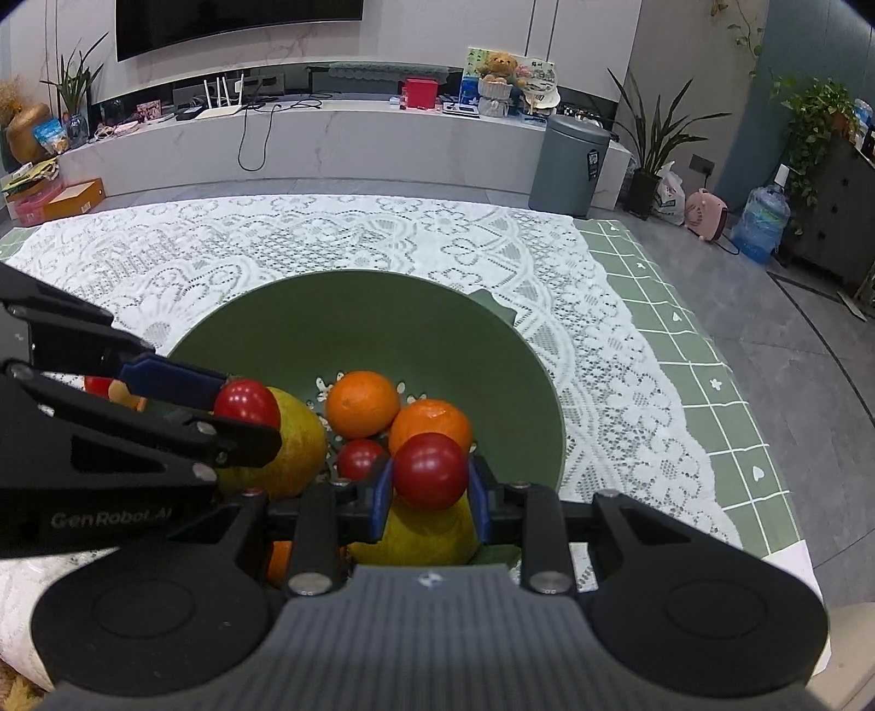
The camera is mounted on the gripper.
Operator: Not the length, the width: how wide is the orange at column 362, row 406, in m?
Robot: 0.042
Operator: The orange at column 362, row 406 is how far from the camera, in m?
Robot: 0.223
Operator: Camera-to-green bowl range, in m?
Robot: 0.241
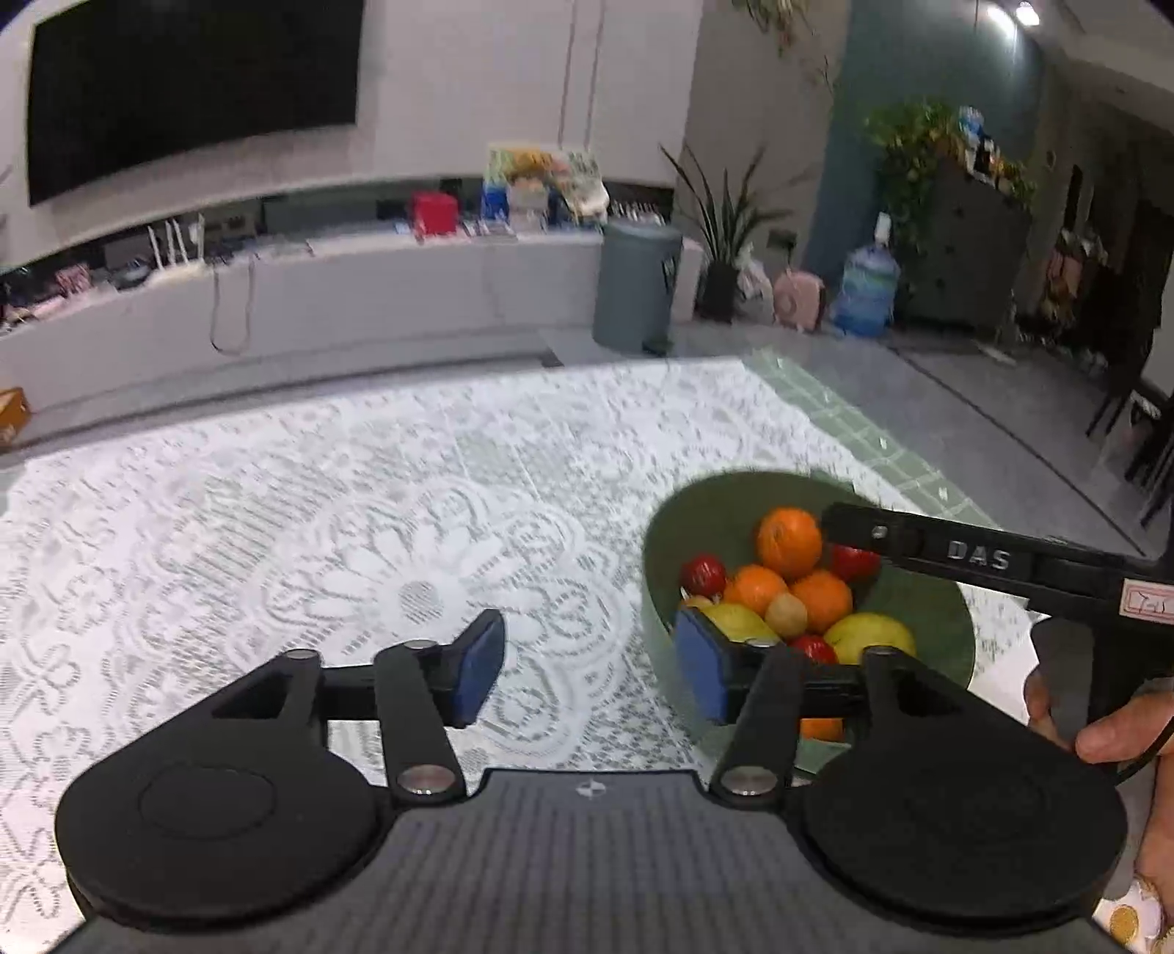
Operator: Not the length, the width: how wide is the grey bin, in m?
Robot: 0.236
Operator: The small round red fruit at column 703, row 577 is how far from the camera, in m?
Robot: 0.323
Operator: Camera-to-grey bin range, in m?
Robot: 1.522
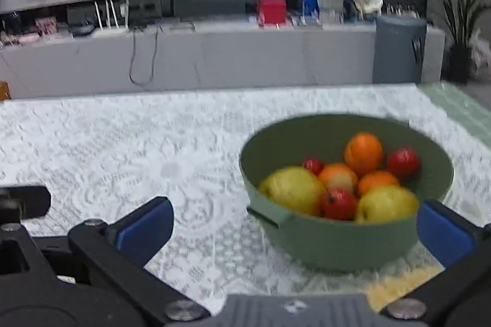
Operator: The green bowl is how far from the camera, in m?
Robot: 0.268
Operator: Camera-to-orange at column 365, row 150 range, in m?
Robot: 0.392
